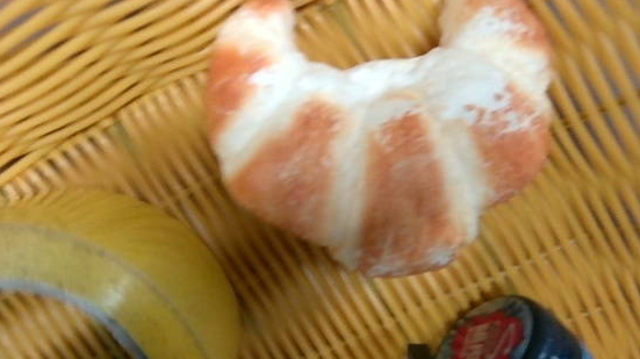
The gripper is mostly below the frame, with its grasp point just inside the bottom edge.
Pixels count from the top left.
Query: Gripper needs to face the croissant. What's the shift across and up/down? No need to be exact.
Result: Right: 3 centimeters, then up: 8 centimeters.
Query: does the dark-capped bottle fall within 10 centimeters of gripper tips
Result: Yes.
